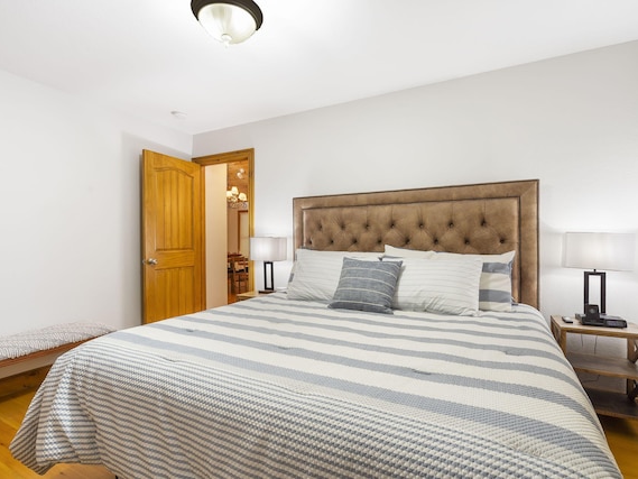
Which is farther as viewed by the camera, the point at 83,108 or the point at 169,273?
the point at 169,273

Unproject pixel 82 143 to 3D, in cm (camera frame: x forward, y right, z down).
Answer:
(311, -209, -85)

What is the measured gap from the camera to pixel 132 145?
3.54 m

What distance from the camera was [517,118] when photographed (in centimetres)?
260

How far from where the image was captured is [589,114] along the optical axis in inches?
94.3

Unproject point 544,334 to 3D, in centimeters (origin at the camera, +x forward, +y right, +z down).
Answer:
(169, 105, 44)

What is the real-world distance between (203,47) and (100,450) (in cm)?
224

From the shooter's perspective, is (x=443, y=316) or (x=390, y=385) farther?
(x=443, y=316)

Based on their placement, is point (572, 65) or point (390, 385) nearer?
point (390, 385)

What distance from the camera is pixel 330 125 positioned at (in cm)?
332

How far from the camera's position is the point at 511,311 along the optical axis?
2.14m

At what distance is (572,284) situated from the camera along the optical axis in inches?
96.3

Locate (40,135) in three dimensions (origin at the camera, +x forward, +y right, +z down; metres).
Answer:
(2.82, -2.22, -0.83)

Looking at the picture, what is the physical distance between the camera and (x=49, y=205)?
2.87 metres

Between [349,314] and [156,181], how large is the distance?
8.35 ft

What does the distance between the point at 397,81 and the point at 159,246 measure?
269cm

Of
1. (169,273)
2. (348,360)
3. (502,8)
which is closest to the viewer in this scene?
(348,360)

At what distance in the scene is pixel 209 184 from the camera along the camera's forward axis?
447cm

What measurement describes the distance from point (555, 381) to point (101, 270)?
3.48m

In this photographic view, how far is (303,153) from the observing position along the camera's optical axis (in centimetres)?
347

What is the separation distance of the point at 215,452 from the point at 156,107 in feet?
10.5

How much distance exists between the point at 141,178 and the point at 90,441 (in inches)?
110

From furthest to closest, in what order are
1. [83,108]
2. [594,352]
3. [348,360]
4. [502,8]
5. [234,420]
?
[83,108] > [594,352] > [502,8] > [348,360] > [234,420]
